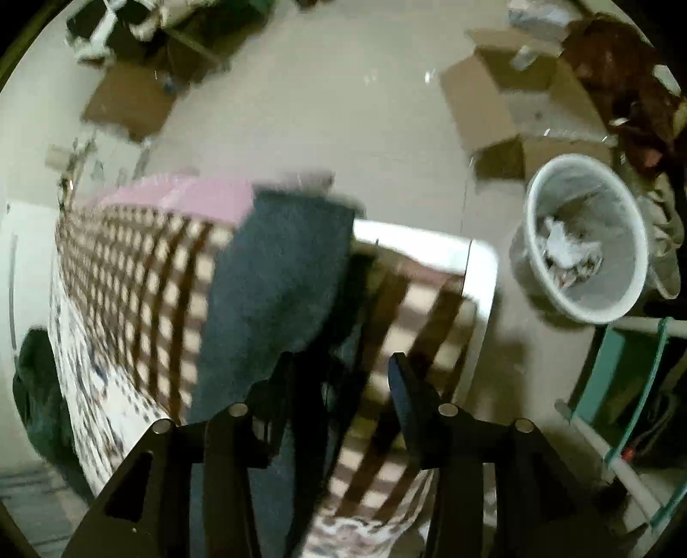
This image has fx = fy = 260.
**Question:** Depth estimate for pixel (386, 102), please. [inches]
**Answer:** It's roughly 24.1 in from the lens.

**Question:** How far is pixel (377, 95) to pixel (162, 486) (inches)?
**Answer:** Around 34.5 in, point to point.

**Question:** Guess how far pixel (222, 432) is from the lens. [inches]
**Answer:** 2.5 in.

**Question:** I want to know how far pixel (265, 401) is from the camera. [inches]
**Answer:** Pixel (265, 401) sits about 3.3 in away.

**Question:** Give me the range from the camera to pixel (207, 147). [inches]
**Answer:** Its depth is about 36.0 in.

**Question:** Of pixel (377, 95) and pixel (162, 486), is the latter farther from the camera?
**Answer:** Nope.

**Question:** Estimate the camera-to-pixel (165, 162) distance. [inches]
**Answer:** Somewhere near 43.3 in.

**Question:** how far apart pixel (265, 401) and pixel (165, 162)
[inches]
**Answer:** Roughly 61.9 in.

